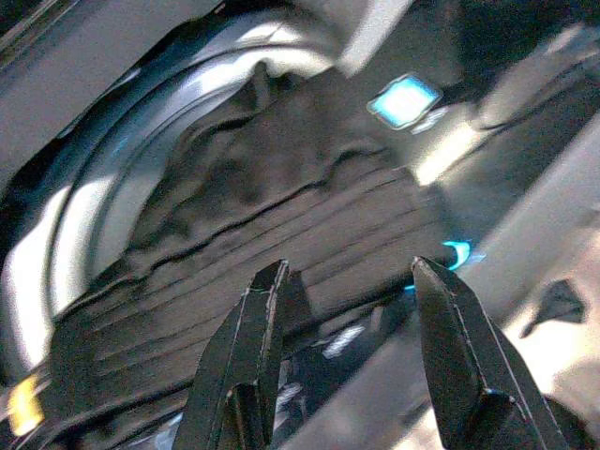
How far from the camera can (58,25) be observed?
11.35 inches

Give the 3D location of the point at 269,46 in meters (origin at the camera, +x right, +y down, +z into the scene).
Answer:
(-0.033, -0.184, 0.392)

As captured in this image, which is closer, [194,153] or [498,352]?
[498,352]

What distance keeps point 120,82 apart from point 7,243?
186 mm

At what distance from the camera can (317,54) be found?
367 millimetres

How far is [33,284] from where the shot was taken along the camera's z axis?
13.72 inches

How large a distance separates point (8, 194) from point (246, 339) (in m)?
0.373

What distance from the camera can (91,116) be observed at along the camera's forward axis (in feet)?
1.235

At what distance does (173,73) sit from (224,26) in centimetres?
7.3

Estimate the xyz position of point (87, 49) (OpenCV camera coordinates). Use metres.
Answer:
(-0.176, -0.144, 0.310)

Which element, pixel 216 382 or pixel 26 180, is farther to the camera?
pixel 26 180

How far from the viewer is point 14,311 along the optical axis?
0.320 meters

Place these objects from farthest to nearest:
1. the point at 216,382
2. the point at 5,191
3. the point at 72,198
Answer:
1. the point at 72,198
2. the point at 5,191
3. the point at 216,382

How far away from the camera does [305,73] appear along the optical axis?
0.381 metres

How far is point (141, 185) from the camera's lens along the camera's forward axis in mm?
444

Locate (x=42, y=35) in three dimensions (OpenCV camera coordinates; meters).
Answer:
(-0.196, -0.143, 0.286)

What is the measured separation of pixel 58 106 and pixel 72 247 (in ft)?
0.464

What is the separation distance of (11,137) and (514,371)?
0.392 m

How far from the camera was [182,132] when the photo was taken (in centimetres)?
44.6

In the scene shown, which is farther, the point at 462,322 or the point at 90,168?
the point at 90,168

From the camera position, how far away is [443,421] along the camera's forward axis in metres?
0.085

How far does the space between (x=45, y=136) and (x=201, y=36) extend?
0.583 ft

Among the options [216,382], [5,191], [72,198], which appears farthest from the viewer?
[72,198]
